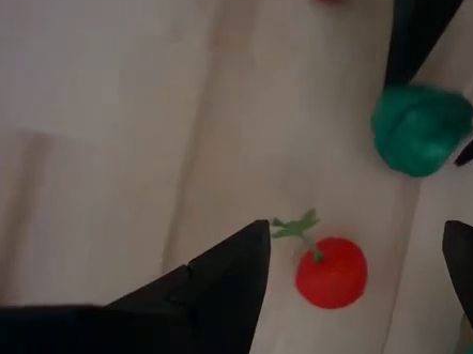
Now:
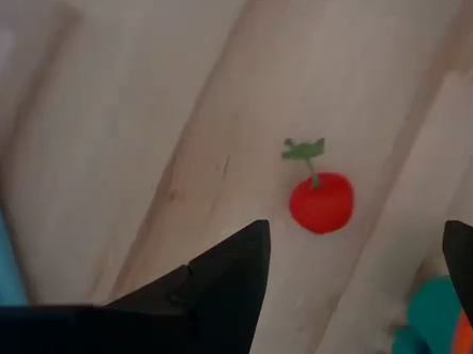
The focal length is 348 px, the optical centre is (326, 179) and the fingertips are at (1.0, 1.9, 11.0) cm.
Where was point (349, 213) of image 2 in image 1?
[363, 282]
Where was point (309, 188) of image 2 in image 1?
[312, 262]
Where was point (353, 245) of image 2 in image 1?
[379, 314]
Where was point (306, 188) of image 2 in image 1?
[309, 262]
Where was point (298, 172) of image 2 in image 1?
[297, 247]
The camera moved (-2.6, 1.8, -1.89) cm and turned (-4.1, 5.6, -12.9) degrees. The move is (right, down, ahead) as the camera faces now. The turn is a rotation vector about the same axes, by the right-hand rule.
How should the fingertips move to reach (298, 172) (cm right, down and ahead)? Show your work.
Match in image 1: (297, 247)
Lens distortion: small
Without the rotation = (297, 247) rotated by (4.1, -5.6, 12.9) degrees = (251, 210)
Disparity in x = 251 − 298 = -47 px
Pixels from centre = 251 − 326 = -75 px
Depth = (focal length × move right − pixels from centre × move ahead) / disparity = (348 × (-2.6) − (-75) × (-1.89)) / (-47) = (-904.8 − 141.75) / (-47) = -1046.55 / (-47) = 22.3 cm
Right of the camera = (x − centre x) × depth / focal length = (298 − 326) × 22.3 / 348 = -1.8 cm
Down from the camera = (y − centre y) × depth / focal length = (172 − 179) × 22.3 / 348 = -0.4 cm
From the fingertips = (right, down, depth) − fingertips = (-1.8, -0.4, 22.3) − (1.0, 1.9, 11.0) = (-2.8, -2.3, 11.3) cm
Between the fingers? no
